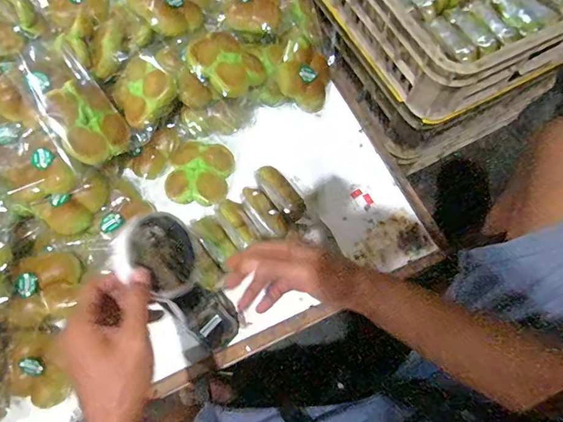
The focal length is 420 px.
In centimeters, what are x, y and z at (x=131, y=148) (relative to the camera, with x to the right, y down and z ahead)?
(-26.3, -10.9, 71.8)

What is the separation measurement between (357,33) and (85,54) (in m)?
0.493

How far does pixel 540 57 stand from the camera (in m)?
0.725

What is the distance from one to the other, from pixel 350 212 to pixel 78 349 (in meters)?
0.519

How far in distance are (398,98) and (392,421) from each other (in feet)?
1.754

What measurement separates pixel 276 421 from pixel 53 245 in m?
0.441

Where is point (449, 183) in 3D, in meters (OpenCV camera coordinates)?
(0.376, -0.063, 0.969)

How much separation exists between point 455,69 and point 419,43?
69 millimetres

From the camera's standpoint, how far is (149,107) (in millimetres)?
665

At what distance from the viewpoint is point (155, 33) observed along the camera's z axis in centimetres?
69.8

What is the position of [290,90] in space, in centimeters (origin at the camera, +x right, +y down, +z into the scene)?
(1.6, -21.8, 75.6)

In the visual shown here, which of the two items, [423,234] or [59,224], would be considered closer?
[59,224]

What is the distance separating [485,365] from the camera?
437mm

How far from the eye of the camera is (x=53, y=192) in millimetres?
626

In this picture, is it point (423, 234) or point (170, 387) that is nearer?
point (170, 387)

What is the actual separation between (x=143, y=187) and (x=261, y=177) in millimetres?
238

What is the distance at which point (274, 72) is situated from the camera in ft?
2.405

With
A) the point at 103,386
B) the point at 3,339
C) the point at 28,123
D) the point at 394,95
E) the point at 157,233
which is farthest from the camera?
the point at 394,95

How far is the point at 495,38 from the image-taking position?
678 millimetres

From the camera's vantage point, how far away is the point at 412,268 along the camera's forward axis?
0.710 metres

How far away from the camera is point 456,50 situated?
666mm

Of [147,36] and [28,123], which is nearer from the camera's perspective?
[28,123]

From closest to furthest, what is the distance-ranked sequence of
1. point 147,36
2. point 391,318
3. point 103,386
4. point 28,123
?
point 103,386, point 391,318, point 28,123, point 147,36
